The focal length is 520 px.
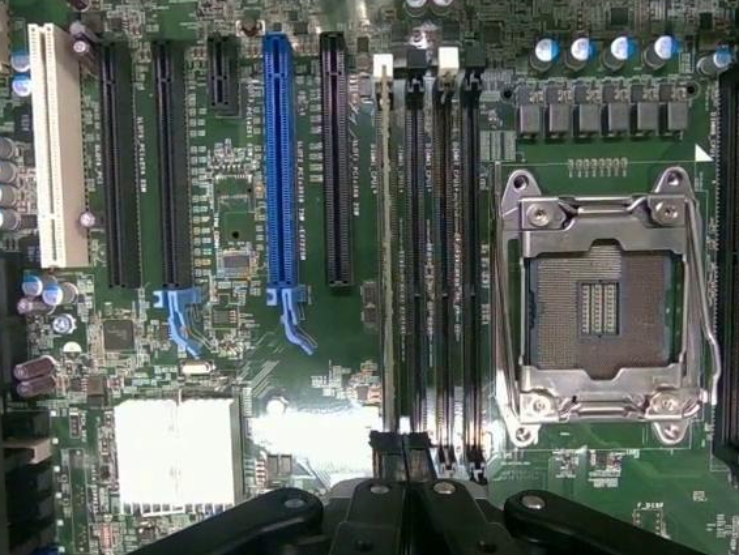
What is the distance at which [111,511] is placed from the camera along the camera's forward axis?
20.3 centimetres

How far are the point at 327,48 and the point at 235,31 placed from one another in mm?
38

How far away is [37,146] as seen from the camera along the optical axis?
0.185 metres

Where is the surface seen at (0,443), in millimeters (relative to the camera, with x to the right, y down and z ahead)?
(-129, 58, 179)

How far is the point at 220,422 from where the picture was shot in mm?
192

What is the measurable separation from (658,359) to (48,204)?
0.752 feet

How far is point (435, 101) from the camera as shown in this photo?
7.33 inches

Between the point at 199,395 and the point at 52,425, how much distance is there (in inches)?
2.41

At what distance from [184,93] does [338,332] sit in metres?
0.107

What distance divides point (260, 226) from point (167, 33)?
0.081 metres

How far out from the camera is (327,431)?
7.75 inches

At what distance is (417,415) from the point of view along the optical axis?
19.3cm

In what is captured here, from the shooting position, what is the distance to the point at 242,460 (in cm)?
19.8

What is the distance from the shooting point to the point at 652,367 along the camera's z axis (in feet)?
0.613

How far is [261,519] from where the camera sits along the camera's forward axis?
94 mm

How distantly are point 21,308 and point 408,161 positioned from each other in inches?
6.00

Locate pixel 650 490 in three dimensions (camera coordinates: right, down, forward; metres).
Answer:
(0.108, 0.081, 0.191)

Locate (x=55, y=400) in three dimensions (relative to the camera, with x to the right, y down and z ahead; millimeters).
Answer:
(-124, 49, 203)
